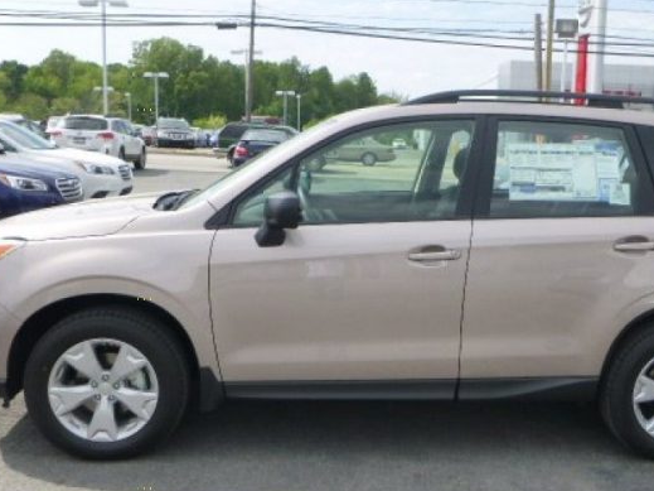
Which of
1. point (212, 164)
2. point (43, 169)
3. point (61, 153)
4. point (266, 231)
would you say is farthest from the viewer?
point (212, 164)

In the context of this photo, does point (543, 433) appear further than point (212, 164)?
No

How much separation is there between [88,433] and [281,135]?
2138 cm

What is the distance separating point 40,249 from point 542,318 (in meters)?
2.42

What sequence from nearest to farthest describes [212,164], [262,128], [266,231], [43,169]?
[266,231]
[43,169]
[262,128]
[212,164]

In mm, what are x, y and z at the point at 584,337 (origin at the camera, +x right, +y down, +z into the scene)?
(1250, 448, 3829)

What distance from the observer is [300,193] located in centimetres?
395

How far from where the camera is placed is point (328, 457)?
4.05 metres

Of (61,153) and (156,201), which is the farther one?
(61,153)

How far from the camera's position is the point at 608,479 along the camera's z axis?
12.3 ft

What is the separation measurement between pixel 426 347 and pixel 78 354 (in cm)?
164

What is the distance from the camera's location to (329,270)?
12.4 ft

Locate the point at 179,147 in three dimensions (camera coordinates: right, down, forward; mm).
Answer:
(-8412, -5646, 46758)

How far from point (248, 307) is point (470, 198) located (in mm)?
1188

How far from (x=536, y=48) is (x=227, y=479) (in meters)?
29.9

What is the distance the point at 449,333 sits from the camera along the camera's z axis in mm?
3827

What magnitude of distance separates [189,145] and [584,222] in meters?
44.5

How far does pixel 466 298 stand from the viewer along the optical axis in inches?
149

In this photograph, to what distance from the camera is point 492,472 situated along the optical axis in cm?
385

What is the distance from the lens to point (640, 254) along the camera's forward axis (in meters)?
3.79

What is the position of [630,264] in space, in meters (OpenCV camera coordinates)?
(1.47, 0.09, 3.79)

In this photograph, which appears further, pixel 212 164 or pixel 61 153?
pixel 212 164

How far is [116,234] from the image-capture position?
390cm
